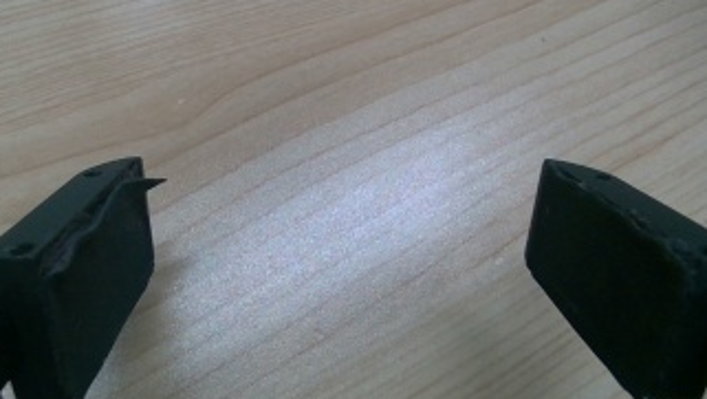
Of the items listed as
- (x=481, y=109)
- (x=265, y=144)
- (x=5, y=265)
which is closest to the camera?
(x=5, y=265)

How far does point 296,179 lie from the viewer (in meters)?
0.125

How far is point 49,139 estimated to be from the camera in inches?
4.57

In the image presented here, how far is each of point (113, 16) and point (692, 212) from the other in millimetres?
180

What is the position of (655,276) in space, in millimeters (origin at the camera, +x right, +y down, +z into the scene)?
(44, 11, 74)

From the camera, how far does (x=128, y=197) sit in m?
0.082

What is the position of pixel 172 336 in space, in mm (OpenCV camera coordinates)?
(-40, 30, 102)

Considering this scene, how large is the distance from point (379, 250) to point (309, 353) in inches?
1.21

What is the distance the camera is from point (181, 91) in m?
0.130

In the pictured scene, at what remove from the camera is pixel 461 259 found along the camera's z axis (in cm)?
12.5

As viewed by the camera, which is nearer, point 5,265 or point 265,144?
point 5,265

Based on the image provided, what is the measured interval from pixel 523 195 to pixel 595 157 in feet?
0.096

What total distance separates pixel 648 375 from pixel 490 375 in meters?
0.041

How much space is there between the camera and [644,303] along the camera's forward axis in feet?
0.251

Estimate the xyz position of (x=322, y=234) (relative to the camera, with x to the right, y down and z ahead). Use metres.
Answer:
(-0.008, 0.009, 0.120)

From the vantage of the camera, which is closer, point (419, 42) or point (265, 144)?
point (265, 144)

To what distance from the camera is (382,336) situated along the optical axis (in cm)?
11.2

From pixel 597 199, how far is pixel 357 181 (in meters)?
0.060

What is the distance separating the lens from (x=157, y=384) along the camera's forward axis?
97 millimetres

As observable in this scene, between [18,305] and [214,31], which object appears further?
[214,31]

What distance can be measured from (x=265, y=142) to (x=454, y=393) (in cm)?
7.7

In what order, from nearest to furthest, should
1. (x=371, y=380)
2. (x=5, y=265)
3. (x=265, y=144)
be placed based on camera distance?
(x=5, y=265) < (x=371, y=380) < (x=265, y=144)

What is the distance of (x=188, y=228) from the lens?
114 millimetres
